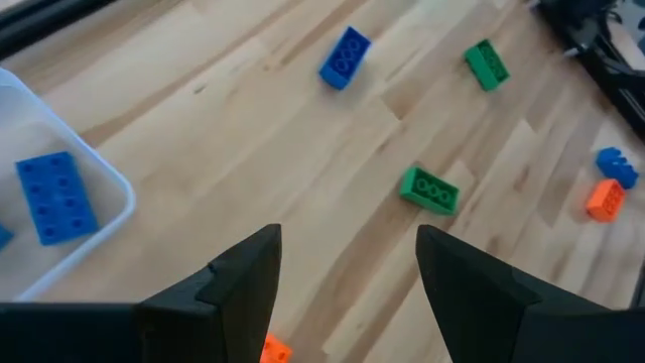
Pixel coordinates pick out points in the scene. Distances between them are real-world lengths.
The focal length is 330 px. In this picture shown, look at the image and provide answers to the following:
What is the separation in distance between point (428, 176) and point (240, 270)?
33.0cm

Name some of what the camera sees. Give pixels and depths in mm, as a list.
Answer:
- blue block (57, 197): 237 mm

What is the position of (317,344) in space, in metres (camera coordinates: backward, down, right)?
(-0.311, 0.153, -0.007)

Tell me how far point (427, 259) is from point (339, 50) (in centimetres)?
31.6

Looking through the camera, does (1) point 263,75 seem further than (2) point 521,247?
No

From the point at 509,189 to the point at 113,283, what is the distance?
0.465m

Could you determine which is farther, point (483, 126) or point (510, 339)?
point (483, 126)

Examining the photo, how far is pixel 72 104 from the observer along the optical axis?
271 mm

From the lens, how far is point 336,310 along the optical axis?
0.324 m

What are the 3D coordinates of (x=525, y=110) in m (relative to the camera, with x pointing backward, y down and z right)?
(-0.485, -0.111, 0.301)

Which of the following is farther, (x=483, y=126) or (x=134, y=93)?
(x=483, y=126)

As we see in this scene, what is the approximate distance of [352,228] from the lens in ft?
1.135

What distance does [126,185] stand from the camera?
27.5cm

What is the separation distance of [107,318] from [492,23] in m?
0.598

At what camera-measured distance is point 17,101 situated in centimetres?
25.5

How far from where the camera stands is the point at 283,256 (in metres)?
0.314

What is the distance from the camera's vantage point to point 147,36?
30.3 centimetres

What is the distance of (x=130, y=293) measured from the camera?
0.263 m
